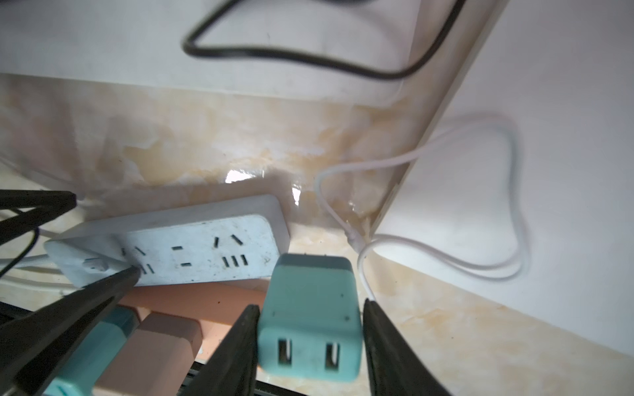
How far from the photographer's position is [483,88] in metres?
0.10

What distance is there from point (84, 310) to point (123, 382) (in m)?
0.05

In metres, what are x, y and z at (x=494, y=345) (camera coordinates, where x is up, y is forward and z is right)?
(-0.115, 0.177, 0.148)

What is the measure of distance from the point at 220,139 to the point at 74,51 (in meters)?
0.08

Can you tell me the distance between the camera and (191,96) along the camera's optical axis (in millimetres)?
128

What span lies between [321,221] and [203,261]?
0.08 metres

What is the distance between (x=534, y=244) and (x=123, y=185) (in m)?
0.26

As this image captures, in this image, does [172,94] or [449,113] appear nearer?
[449,113]

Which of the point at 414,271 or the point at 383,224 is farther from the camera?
the point at 414,271

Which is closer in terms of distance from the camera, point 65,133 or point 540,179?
point 540,179

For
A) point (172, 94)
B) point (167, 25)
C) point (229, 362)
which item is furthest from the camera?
point (172, 94)

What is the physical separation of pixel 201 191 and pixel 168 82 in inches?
2.60

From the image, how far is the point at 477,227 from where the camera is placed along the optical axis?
124 millimetres

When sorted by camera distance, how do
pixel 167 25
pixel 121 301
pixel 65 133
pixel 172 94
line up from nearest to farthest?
pixel 167 25 < pixel 172 94 < pixel 65 133 < pixel 121 301

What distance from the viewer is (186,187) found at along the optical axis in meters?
0.15

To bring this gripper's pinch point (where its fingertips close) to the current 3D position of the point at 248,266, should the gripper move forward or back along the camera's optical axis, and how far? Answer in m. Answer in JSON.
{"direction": "forward", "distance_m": 0.045}

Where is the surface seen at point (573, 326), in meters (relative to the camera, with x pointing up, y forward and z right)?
(-0.081, 0.143, 0.170)

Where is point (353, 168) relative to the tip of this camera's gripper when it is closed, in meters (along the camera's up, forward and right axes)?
(0.064, 0.036, 0.025)

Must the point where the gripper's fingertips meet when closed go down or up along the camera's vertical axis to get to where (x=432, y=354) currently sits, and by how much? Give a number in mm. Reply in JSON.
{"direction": "down", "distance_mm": 80}

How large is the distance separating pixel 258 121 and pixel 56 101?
0.433 ft

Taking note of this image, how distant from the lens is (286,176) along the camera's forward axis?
0.14 meters

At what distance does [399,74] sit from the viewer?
100 mm

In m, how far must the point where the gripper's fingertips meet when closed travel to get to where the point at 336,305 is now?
0.02

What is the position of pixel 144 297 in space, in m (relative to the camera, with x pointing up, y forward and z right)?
(-0.077, 0.173, -0.130)

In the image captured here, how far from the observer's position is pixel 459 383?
0.662 feet

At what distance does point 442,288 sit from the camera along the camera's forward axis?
0.530ft

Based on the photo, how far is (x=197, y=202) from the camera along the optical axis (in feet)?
0.52
